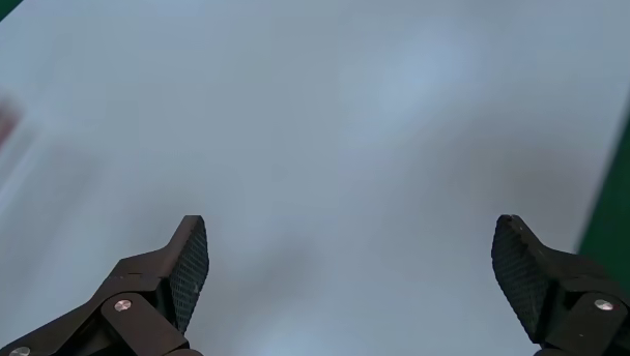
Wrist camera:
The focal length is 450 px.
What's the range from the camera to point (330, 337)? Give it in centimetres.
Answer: It's about 40.8 cm away.
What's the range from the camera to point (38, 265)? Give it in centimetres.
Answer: It's about 35.1 cm away.
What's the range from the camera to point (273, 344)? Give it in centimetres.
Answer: It's about 39.1 cm away.
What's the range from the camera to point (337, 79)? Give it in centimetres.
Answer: It's about 47.2 cm away.
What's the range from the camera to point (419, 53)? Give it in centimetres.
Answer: It's about 51.0 cm away.
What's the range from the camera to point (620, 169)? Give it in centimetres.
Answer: It's about 54.8 cm away.
